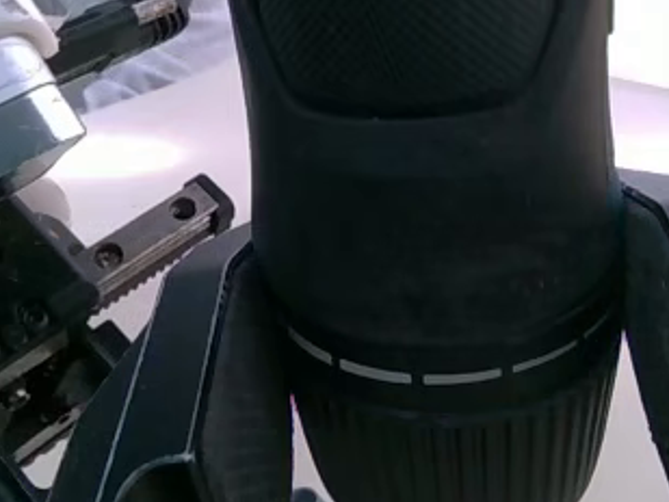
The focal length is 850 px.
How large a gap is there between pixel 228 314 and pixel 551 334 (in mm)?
30

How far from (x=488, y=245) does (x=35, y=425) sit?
0.394 feet

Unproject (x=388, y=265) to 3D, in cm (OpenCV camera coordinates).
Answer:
(0.5, 0.1, 7.6)

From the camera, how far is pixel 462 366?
0.262 feet

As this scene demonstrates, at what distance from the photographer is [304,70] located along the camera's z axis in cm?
7.0

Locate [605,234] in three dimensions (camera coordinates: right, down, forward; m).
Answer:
(0.026, -0.002, 0.079)

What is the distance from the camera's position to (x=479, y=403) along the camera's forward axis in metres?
0.082

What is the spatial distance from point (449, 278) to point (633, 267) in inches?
0.80

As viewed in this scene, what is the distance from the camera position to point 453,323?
0.255 feet

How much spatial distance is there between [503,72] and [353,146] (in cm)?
1.4

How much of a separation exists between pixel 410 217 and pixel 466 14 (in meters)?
0.018

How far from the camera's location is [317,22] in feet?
0.221

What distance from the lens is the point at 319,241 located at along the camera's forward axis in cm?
7.8

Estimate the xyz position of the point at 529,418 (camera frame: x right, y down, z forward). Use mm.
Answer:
(19, 16, 84)

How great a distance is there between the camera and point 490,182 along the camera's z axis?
0.071 meters

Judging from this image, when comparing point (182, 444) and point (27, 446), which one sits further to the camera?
point (27, 446)

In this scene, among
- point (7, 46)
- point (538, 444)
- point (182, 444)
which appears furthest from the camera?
point (7, 46)

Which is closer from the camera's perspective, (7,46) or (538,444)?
(538,444)

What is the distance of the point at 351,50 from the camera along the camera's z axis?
0.067 meters

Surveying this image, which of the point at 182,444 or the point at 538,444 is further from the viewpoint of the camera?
the point at 538,444

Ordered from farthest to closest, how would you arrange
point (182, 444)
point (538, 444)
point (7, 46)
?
point (7, 46) > point (538, 444) > point (182, 444)

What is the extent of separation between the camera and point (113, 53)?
177 millimetres
